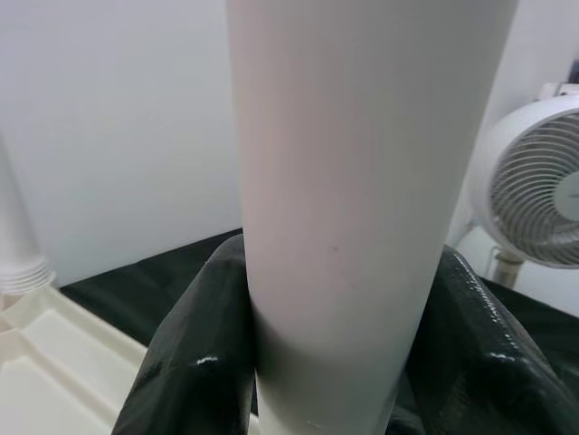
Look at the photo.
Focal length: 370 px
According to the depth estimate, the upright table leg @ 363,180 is 5.1 centimeters from the camera.
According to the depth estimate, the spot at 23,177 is 39.1 centimeters from the camera.
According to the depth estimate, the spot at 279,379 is 7.0 centimeters from the camera.
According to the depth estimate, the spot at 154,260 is 53.4 centimeters from the camera.
